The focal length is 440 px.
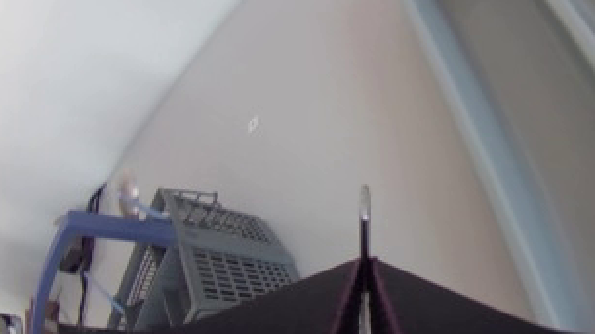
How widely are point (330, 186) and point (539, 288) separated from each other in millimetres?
229

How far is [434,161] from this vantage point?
0.307 meters

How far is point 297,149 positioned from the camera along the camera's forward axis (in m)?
0.447

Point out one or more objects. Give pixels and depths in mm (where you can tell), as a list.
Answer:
- thin utensil (365, 217)
- grey organizer (545, 118): 241 mm

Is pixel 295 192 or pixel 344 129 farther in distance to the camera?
pixel 295 192

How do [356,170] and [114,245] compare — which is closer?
[356,170]

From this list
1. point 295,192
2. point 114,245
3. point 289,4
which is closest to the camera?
point 295,192

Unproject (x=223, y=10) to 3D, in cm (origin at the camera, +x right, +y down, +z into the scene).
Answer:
(-13.3, -26.3, 72.1)

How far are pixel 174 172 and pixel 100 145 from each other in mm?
417

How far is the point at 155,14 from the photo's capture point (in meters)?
0.711

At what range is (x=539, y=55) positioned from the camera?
0.253 m

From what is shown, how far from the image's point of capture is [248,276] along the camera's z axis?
353 mm

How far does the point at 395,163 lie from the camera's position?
336 mm

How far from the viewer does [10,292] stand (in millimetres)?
2018

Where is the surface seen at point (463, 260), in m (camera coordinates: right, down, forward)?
(0.105, 0.061, 0.267)

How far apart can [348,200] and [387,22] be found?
167mm

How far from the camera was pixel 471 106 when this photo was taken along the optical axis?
0.245 metres

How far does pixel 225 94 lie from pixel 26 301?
235.0 centimetres
